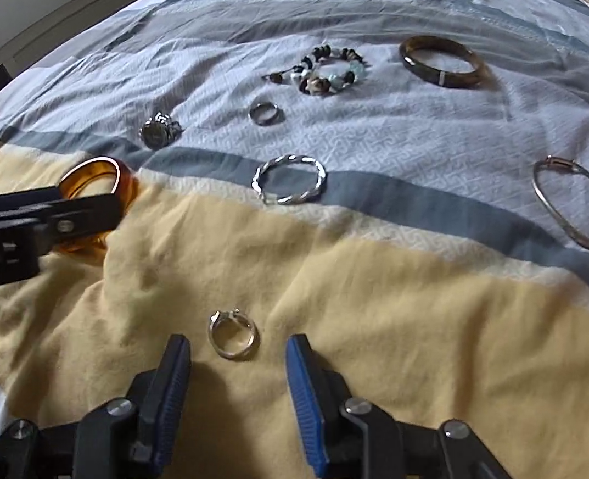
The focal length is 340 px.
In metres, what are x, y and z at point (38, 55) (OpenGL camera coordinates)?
(-0.967, 0.762, -0.900)

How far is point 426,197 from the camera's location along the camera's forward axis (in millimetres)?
156

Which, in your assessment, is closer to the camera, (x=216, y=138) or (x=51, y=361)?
(x=51, y=361)

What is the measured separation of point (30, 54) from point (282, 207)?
1.411 metres

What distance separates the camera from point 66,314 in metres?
0.146

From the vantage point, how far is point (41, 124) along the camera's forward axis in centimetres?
28.9

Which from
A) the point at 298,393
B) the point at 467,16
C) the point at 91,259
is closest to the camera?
the point at 298,393

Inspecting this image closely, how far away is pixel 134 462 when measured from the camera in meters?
0.058

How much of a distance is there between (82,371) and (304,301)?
0.099 metres

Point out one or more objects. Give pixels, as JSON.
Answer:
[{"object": "small silver ring", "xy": [234, 335]}, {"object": "bangle", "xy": [100, 182]}]

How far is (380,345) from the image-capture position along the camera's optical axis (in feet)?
0.384

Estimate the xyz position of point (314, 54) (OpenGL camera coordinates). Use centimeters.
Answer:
(2.2, 15.4, -25.2)

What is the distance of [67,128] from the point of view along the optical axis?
0.874 ft

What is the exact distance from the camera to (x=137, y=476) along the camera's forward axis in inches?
2.28

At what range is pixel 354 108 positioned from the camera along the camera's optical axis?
8.13 inches

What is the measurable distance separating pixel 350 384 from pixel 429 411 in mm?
31

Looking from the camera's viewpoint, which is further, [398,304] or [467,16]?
[467,16]

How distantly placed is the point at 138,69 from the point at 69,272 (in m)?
0.270
